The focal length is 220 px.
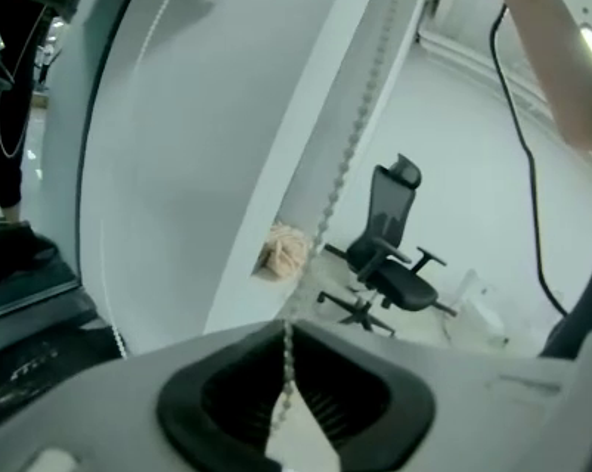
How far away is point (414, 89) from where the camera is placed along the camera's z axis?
1862mm

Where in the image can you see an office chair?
(389, 236)

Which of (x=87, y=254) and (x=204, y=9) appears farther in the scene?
(x=87, y=254)

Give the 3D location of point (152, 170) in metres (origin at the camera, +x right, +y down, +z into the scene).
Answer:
(-0.166, -0.074, 0.220)

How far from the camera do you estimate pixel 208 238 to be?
0.715ft

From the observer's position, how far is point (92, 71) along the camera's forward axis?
0.724 ft

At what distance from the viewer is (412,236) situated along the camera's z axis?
2.254 meters

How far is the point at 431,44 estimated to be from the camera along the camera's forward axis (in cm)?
146.6

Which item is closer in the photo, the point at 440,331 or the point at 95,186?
the point at 95,186

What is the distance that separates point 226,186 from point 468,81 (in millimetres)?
2835

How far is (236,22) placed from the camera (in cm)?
15.1

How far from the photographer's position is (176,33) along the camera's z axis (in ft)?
0.552

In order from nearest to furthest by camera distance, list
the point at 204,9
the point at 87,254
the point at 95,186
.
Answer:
the point at 204,9 → the point at 95,186 → the point at 87,254

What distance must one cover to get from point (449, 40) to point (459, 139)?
3.168 ft

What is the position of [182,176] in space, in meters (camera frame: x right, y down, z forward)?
(-0.119, -0.061, 0.209)

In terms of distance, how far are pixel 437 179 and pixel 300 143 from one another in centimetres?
237.2

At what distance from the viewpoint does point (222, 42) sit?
0.160 m

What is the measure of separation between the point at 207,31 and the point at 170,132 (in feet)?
0.377
